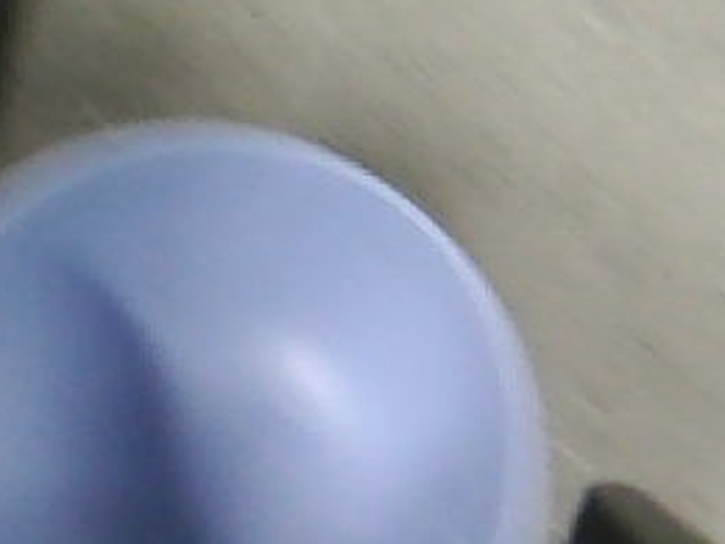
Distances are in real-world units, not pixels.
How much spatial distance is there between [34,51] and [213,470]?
155mm

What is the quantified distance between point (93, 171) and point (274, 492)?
9.6 cm

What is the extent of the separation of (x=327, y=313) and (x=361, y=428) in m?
0.031

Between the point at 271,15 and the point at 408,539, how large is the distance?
0.184 meters

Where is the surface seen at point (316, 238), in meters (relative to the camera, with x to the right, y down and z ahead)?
(-0.012, -0.008, 0.342)

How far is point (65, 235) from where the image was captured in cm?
34.7

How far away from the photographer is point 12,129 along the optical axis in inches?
16.33

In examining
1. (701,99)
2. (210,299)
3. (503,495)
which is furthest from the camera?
(701,99)

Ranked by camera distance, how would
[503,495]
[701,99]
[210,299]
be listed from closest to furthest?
[503,495]
[210,299]
[701,99]

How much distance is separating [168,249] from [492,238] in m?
0.097

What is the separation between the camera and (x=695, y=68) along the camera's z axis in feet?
1.379

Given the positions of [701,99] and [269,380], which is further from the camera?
[701,99]

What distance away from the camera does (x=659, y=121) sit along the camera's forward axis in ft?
1.355

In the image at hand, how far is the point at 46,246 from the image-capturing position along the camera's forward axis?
0.345 m

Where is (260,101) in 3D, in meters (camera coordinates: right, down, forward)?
(-0.031, -0.052, 0.418)

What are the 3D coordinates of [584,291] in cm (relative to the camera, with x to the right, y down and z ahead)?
(6.1, 0.5, 39.0)

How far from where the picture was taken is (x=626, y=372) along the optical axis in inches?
14.94

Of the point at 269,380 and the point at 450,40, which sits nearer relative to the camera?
the point at 269,380

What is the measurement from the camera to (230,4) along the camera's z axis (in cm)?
43.4

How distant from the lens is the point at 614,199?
1.319 ft

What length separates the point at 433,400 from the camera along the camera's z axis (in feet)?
1.104

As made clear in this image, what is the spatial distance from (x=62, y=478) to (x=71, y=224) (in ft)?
0.215
